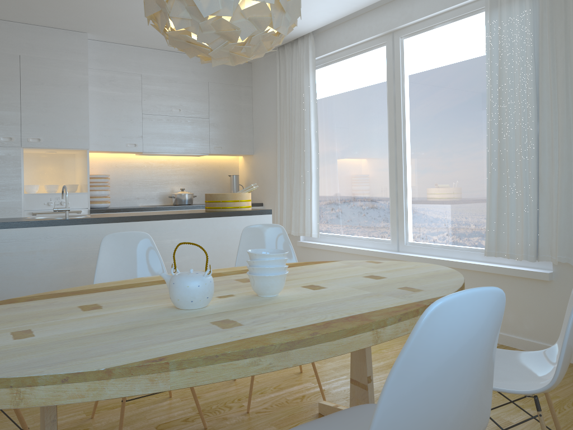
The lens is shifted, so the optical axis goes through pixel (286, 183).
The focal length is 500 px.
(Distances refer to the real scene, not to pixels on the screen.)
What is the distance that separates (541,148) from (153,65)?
4.05 m

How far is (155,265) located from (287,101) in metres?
3.18

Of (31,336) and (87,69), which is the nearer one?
(31,336)

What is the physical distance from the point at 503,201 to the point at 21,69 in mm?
4268

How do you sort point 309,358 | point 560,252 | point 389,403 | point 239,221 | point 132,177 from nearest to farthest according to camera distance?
1. point 389,403
2. point 309,358
3. point 560,252
4. point 239,221
5. point 132,177

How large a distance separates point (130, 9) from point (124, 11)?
81 millimetres

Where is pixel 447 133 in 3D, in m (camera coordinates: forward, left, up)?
(3.91, -1.27, 0.40)

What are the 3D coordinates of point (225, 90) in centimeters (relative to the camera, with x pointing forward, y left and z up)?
(600, 74, 112)

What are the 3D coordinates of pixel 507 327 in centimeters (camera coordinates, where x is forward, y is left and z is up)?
(341, -152, -99)

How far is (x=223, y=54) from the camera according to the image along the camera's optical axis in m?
1.81

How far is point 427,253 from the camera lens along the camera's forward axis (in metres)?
4.04

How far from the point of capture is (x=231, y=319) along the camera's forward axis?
1458 mm

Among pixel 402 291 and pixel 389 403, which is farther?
pixel 402 291

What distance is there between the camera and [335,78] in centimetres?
502

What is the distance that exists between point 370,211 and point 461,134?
3.87 feet

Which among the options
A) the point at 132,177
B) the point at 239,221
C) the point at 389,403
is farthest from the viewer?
the point at 132,177

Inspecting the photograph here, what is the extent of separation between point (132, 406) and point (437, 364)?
6.92 ft

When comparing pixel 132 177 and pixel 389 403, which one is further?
pixel 132 177

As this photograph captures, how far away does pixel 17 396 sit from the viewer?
1.03 metres

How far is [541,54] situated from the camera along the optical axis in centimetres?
311

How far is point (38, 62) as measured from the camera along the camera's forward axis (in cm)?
466

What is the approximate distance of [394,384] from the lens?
0.93 meters

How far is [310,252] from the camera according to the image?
5.25 m
